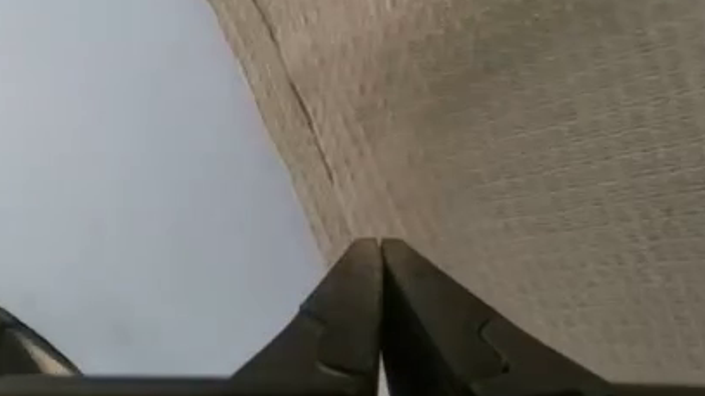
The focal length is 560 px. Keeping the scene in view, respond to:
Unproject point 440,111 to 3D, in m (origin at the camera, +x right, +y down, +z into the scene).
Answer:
(0.018, -0.018, 0.114)

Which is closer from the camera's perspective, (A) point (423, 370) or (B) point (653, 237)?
(A) point (423, 370)

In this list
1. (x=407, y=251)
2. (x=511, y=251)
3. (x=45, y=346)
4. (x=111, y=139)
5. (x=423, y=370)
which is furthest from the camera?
(x=45, y=346)

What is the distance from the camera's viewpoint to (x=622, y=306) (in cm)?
11.5

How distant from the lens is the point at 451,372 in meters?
0.065

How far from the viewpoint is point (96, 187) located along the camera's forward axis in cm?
17.5

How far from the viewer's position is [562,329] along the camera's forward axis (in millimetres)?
124

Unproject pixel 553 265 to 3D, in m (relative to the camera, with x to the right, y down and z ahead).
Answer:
(0.041, 0.014, 0.118)

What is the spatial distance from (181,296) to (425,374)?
123 mm

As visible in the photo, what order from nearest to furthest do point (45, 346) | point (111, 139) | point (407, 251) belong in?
point (407, 251), point (111, 139), point (45, 346)

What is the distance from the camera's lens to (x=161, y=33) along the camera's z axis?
0.442ft

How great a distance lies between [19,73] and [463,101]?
0.450 ft

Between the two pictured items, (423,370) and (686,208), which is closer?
(423,370)

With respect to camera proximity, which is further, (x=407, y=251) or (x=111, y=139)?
(x=111, y=139)

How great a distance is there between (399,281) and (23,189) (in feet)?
0.540

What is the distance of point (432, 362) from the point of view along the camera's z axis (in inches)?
2.85

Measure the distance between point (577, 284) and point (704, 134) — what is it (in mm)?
38

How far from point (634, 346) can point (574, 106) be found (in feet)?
0.171

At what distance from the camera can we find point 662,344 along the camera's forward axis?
4.54 inches

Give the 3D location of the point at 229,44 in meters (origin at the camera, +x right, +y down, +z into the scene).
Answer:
(-0.029, -0.036, 0.128)

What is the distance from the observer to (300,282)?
15.3 cm

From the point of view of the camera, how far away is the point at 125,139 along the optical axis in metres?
0.158

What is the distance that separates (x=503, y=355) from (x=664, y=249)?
0.059 metres
